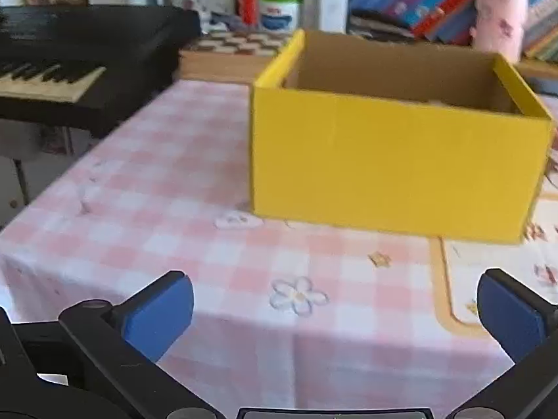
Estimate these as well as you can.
From this vantage point, how far off is the black keyboard piano located at (77,66)? (in millimeters)
Answer: 680 mm.
Can you tell how far the yellow cardboard box located at (366,135) is from the camera? (in millimeters)
Answer: Estimated at 369 mm.
Give your best guess for how wide the yellow cardboard box located at (366,135) is. (in millimeters)
Answer: I'd put it at 233 mm.
Using depth, how far is the black keyboard piano located at (77,66) from the yellow cardboard box located at (366,135)? (in millimeters)
Answer: Approximately 542 mm.
How far away from the viewer does the chessboard located at (220,58) sit? (in millimeters)
Answer: The depth is 691 mm.
